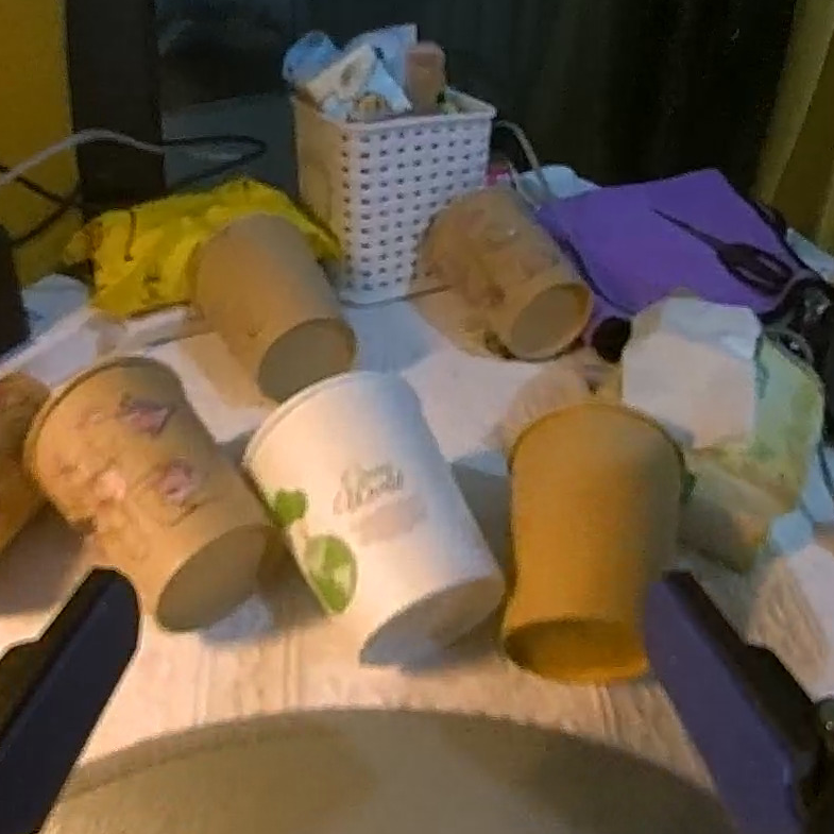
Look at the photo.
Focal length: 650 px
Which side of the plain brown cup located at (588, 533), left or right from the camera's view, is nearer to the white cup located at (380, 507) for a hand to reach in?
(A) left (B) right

(A)

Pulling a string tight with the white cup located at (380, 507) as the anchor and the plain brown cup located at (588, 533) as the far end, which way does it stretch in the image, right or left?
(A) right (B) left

(A)

